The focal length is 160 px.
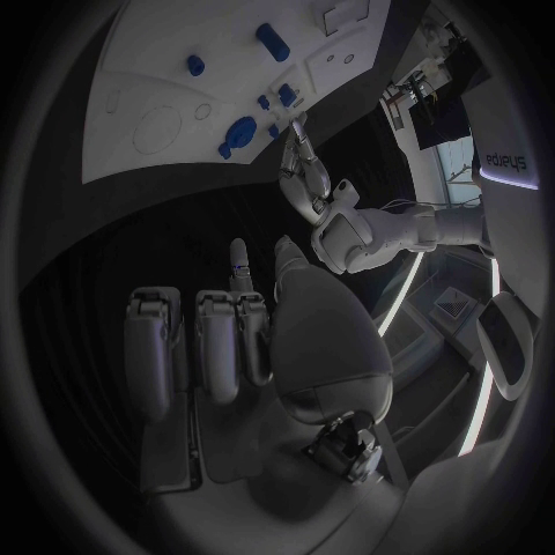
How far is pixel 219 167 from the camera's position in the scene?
31.5 centimetres

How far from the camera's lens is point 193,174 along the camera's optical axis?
26.9cm

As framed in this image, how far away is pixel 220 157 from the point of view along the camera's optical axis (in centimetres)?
28.1

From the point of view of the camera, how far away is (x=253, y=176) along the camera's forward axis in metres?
0.535

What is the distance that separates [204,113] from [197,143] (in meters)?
0.054

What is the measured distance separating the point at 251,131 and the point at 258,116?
0.030m

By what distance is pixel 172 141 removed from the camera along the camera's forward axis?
157mm

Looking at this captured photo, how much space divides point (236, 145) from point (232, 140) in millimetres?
13

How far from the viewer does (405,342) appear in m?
1.882

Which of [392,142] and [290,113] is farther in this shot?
[392,142]

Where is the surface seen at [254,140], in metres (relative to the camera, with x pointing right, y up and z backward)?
(-0.045, 0.254, -0.306)

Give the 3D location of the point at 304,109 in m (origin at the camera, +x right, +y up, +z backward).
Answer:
(0.072, 0.319, -0.282)

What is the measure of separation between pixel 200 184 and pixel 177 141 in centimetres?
16.9

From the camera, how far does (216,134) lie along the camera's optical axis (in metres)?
0.210

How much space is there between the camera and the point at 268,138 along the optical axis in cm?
33.4

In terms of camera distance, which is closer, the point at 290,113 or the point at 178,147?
the point at 178,147

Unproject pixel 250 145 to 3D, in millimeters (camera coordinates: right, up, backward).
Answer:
(-56, 249, -312)

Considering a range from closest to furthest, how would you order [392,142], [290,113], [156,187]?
[156,187] → [290,113] → [392,142]

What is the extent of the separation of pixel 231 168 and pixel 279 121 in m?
0.156

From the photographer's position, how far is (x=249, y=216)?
79.4cm

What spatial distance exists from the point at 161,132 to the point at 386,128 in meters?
1.920

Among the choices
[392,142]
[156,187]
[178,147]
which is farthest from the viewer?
[392,142]
